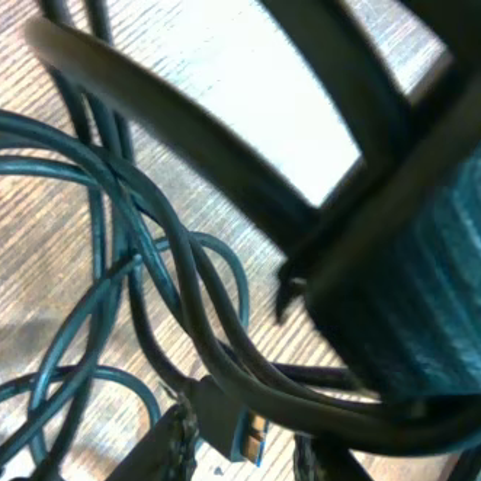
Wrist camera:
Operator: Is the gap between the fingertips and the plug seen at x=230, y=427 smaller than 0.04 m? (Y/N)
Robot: Y
